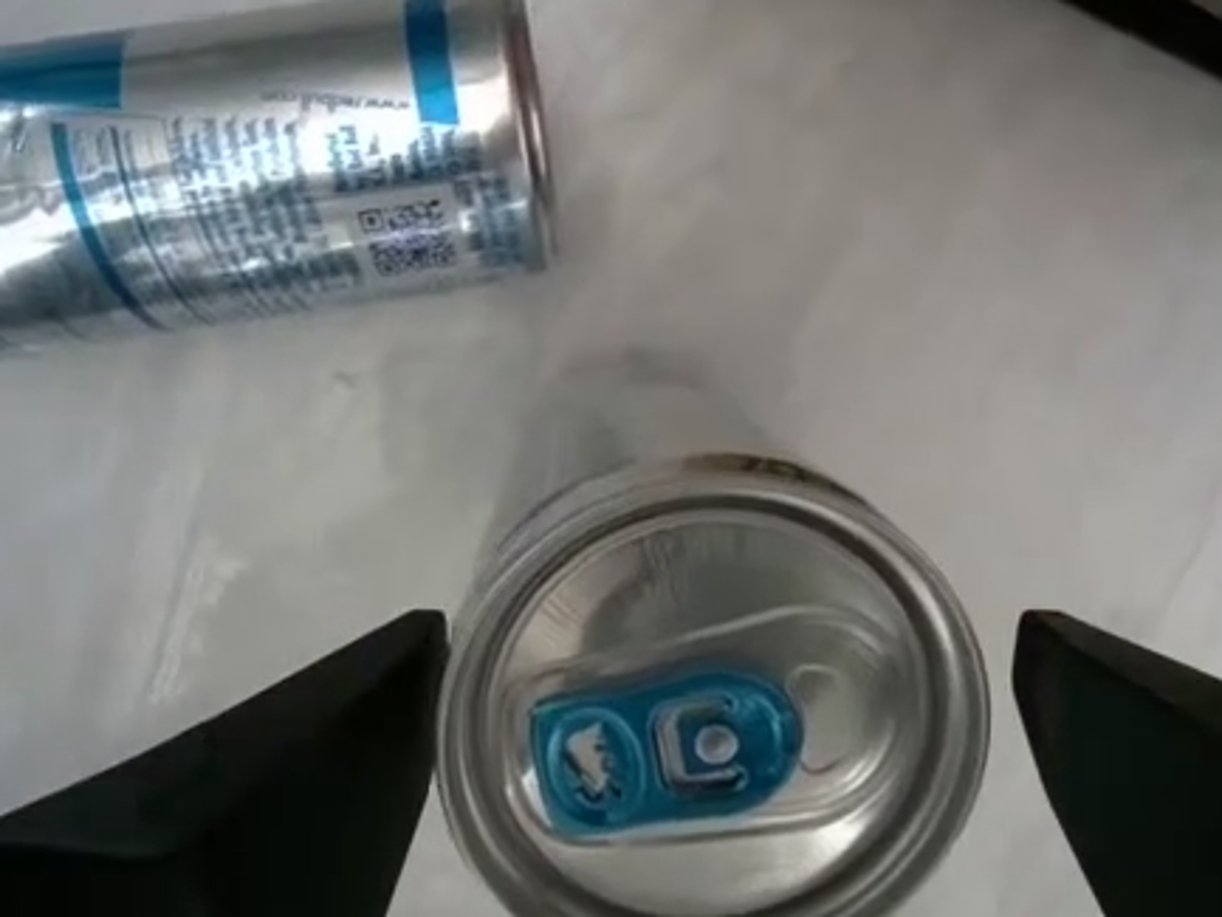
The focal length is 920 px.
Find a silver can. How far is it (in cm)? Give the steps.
Pixel: (165, 179)
Edge pixels: (112, 34), (154, 327)
Apparent size = √((154 − 112)² + (327 − 34)²) = 296 px
Physical size ≈ 4.9 cm
Depth = focal length × physical size / apparent size = 920 × 4.9 / 296 = 15.2 cm
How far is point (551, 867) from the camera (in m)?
0.115
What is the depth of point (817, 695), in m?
0.115
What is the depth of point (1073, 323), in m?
0.226
